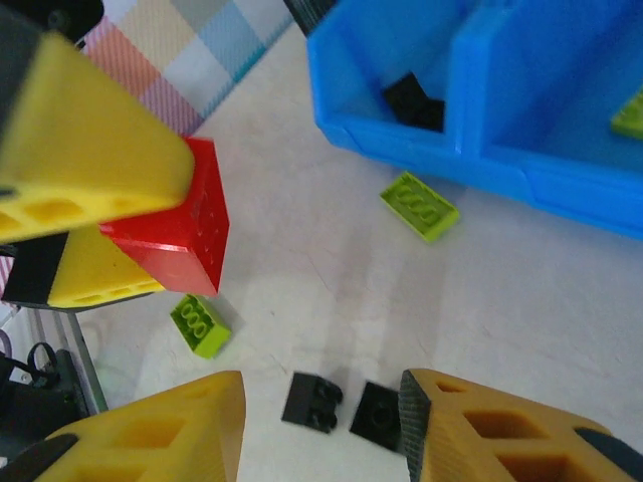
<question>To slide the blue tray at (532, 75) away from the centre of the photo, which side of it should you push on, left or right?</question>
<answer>Left.</answer>
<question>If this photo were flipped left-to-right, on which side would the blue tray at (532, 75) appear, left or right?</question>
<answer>Left.</answer>
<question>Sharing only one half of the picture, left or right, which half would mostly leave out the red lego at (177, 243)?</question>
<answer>Right.</answer>
